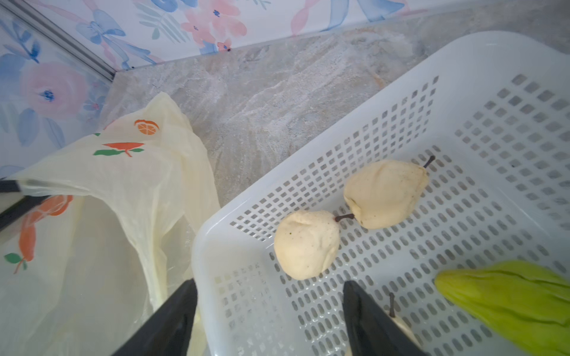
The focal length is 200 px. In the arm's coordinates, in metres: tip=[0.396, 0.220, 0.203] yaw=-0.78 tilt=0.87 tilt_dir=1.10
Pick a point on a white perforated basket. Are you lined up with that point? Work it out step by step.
White perforated basket: pixel (339, 138)
Spot straight below the gripper: (316, 272)
Gap right in the image ≈ 0.039 m
Gap up in the image ≈ 0.121 m
Image right, in the arm's axes = (cos(yaw), sin(yaw)) = (cos(-0.78), sin(-0.78)) = (0.711, -0.703)
Image up, in the arm's axes = (-sin(yaw), cos(yaw)) = (0.703, 0.711)
Move = gap right × image right + gap up × image up = 0.039 × (0.711, -0.703) + 0.121 × (0.703, 0.711) = (0.113, 0.059) m
New position = tip + move = (0.396, 0.220) + (0.113, 0.059) = (0.509, 0.279) m
Distance to move = √(0.113² + 0.059²) = 0.127 m
Lined up (within 0.02 m)? 0.127 ≥ 0.02, so no
